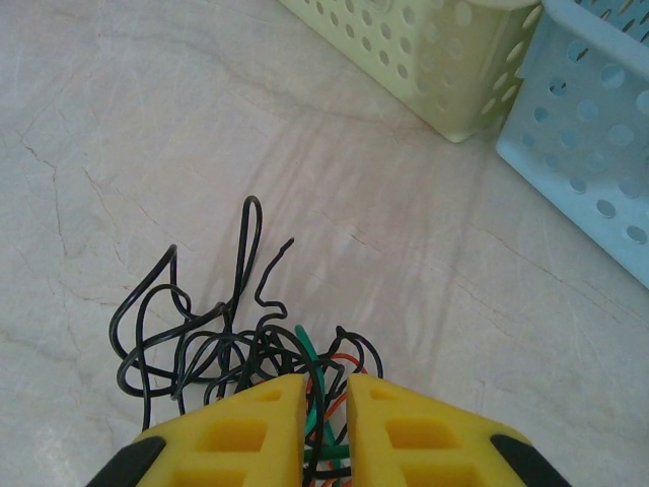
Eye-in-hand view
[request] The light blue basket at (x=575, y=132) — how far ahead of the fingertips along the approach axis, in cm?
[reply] ~9.2 centimetres
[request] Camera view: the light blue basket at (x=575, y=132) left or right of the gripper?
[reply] right
